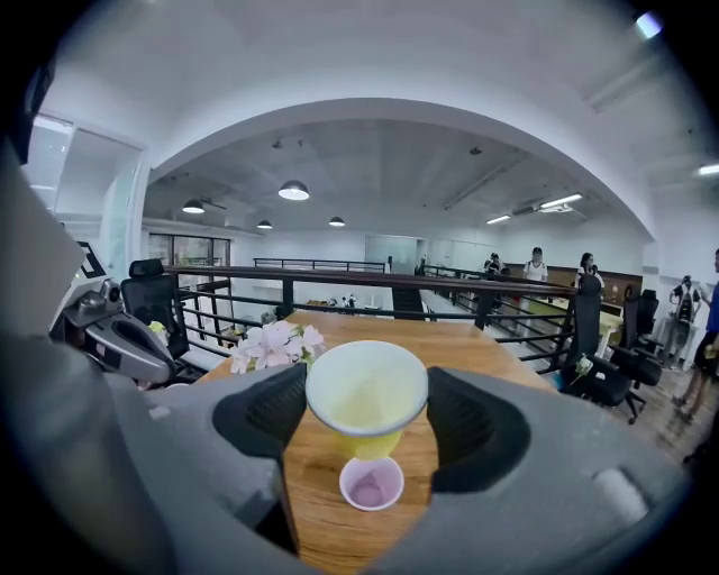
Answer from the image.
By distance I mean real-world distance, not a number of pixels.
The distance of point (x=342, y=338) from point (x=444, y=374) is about 61.7 centimeters.
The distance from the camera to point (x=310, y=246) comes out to 596.0 centimeters.
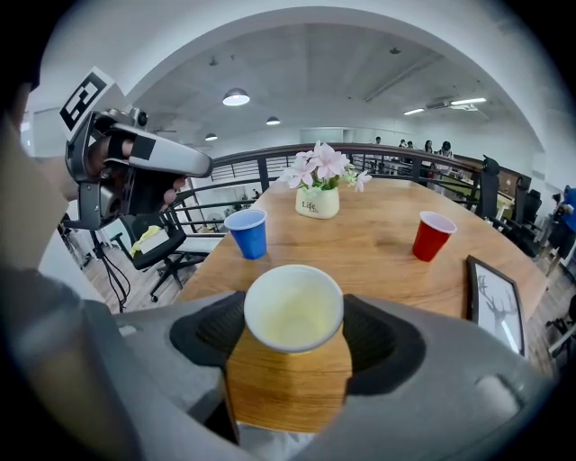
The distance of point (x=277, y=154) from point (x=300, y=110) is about 519.2 centimeters.
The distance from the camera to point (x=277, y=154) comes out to 94.3 centimeters.
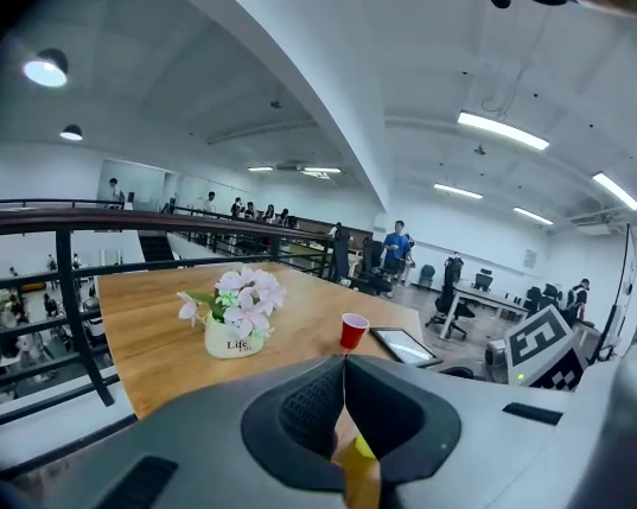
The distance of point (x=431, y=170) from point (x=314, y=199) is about 358.3 centimeters.
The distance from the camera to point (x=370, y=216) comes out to 532.9 centimeters.
